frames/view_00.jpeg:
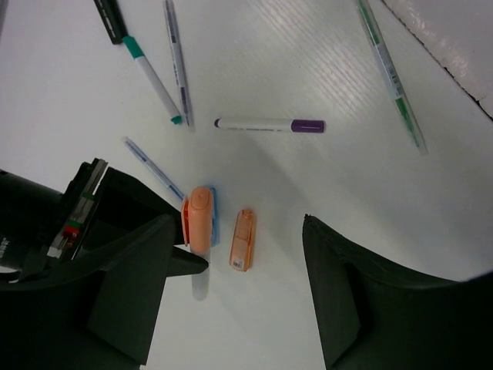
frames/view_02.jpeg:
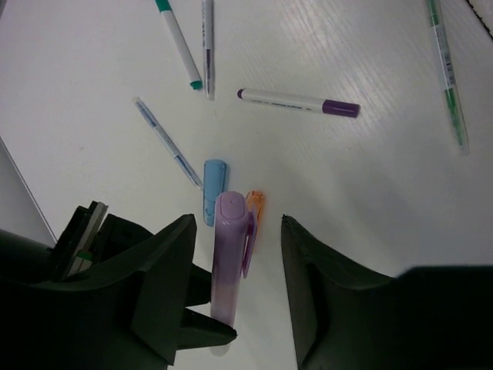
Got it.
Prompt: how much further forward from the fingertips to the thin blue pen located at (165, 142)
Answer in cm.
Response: 21.2

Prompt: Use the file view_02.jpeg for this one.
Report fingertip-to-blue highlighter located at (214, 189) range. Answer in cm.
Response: 21.2

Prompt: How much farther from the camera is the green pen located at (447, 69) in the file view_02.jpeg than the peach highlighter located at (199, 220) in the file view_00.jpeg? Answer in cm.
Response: 5.0

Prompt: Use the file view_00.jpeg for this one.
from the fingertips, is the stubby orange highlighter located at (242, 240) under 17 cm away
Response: no

